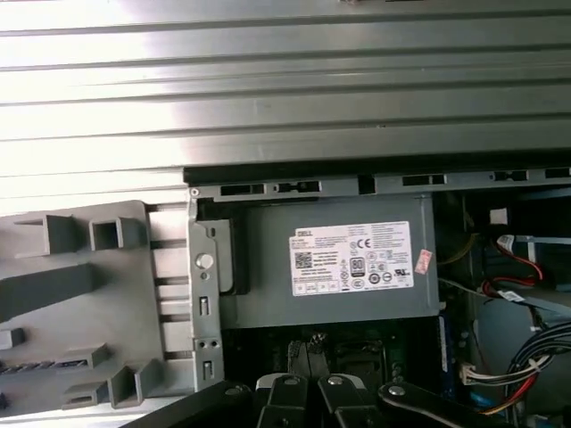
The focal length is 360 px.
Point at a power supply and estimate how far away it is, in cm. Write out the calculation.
Position in the image: (330, 267)
Edges: (322, 197), (330, 321)
Size in pixels = √((330 − 322)² + (321 − 197)²) = 124 px
Real size ≈ 7.9 cm
Depth = focal length × real size / size in pixels = 360 × 7.9 / 124 = 22.9 cm
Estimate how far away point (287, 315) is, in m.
0.223
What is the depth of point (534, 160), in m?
0.219
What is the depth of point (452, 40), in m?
0.389
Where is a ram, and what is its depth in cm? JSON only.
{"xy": [28, 367], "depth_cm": 35.4}
